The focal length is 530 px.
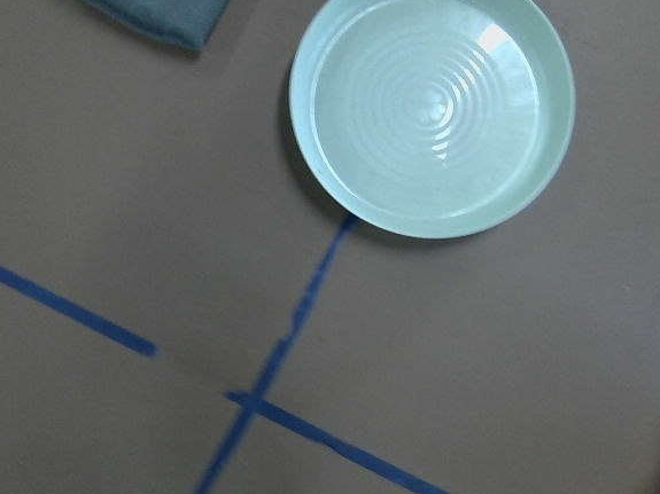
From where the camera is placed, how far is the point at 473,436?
34.9 cm

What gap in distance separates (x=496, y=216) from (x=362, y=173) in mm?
91

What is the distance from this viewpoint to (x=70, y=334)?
340 millimetres

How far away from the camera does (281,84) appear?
14.15 inches

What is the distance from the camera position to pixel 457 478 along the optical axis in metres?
0.347

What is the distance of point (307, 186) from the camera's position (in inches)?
13.97

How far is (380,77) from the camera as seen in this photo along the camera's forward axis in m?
0.357

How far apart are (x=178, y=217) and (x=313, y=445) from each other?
174mm

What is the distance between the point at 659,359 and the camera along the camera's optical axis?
35.9 cm

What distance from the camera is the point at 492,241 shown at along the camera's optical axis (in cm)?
35.9

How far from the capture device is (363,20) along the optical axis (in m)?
0.358

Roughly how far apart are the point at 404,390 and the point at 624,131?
0.766 ft

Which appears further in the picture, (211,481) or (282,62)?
(282,62)

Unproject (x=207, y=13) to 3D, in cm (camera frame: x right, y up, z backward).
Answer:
(-8.1, 15.5, -35.1)

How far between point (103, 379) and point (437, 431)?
219mm

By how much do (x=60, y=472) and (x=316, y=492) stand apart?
164 millimetres

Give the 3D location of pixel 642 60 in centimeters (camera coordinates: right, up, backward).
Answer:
(21.7, 13.0, -37.2)

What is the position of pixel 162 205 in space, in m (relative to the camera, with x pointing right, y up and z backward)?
(-0.111, 0.027, -0.349)

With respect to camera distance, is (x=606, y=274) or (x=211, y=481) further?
(x=606, y=274)

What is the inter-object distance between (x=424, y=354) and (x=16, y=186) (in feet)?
0.951
